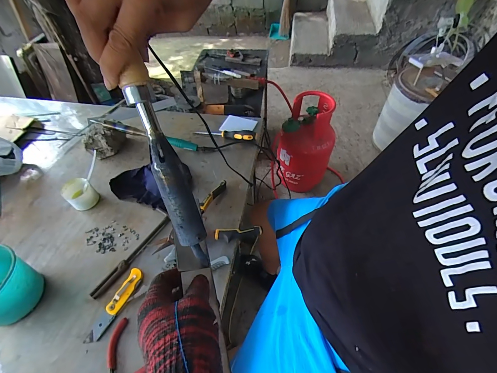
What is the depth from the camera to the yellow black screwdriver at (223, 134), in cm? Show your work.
Edges: (194, 133), (256, 133)
Physical size parallel to the image plane ≈ 18.9 cm
Size in the image = 256 - 194 = 62 px
Focal length ≈ 250 px
Distance = focal length · physical size / size in the image = 250 · 18.9 / 62 = 76.2 cm
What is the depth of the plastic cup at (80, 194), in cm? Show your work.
Edges: (69, 181), (92, 207)
Physical size parallel to the image plane ≈ 9.0 cm
Size in the image = √((92 - 69)² + (207 - 181)²) = 35 px
Distance = focal length · physical size / size in the image = 250 · 9.0 / 35 = 64.3 cm
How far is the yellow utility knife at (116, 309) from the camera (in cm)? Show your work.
Edges: (139, 268), (87, 343)
Physical size parallel to the image plane ≈ 17.6 cm
Size in the image = √((139 - 87)² + (343 - 268)²) = 91 px
Distance = focal length · physical size / size in the image = 250 · 17.6 / 91 = 48.4 cm
